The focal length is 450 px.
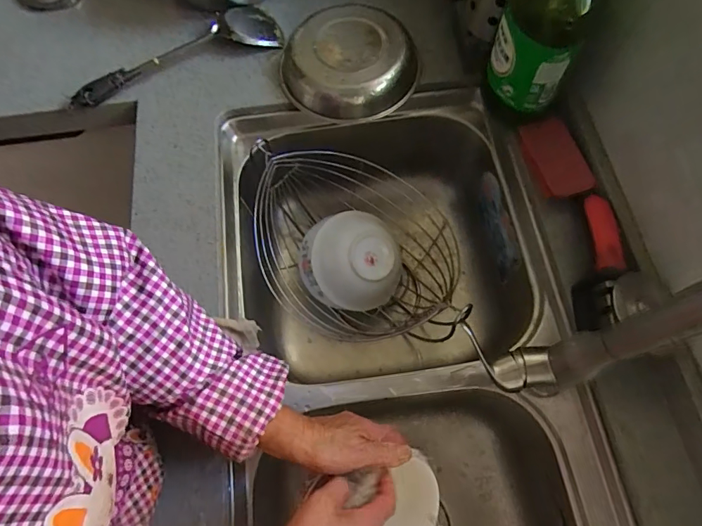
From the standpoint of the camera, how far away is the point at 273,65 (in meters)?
0.693

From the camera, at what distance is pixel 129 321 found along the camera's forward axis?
1.154 ft

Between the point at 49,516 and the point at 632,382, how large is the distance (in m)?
0.508

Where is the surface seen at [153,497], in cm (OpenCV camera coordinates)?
(-18.0, 21.4, 40.7)

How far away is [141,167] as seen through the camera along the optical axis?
618 mm

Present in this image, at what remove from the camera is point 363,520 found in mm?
388

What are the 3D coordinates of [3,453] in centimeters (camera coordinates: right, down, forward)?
(-15.2, 8.3, 19.5)

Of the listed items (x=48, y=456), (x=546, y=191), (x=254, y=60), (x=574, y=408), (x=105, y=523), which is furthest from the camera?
(x=254, y=60)

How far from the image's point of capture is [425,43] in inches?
28.46

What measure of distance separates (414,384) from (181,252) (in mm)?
341

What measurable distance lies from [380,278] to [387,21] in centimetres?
39.6

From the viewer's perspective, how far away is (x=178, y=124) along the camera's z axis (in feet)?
2.131

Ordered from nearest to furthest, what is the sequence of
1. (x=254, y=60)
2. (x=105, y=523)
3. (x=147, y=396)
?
(x=105, y=523), (x=147, y=396), (x=254, y=60)

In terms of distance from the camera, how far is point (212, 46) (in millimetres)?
689

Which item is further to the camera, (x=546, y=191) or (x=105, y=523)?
(x=546, y=191)

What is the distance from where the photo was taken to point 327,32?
0.662 metres

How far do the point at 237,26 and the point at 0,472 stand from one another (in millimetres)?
660

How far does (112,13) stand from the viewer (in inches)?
32.70

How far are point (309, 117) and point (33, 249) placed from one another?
1.424ft

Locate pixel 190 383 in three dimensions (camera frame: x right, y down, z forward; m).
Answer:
(-0.134, 0.101, 0.373)

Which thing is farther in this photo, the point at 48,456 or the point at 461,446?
the point at 461,446

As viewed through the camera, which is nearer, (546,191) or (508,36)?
(508,36)

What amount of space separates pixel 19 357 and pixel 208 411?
16.9 centimetres
